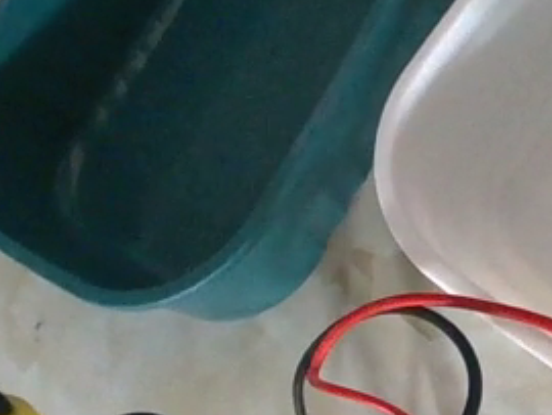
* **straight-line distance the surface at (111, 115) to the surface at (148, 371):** 0.121 meters
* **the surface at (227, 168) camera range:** 0.333 meters
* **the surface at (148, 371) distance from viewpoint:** 0.317 meters
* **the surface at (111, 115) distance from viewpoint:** 0.374 meters
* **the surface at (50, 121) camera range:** 0.360 meters
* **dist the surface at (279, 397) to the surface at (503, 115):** 0.126 meters
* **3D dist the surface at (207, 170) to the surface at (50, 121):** 0.075 meters
